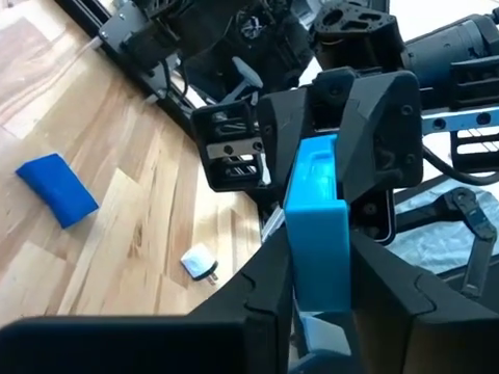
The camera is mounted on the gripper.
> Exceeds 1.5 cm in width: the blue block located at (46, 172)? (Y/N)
Y
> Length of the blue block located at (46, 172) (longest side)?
6.1 cm
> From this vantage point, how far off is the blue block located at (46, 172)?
28.3 cm
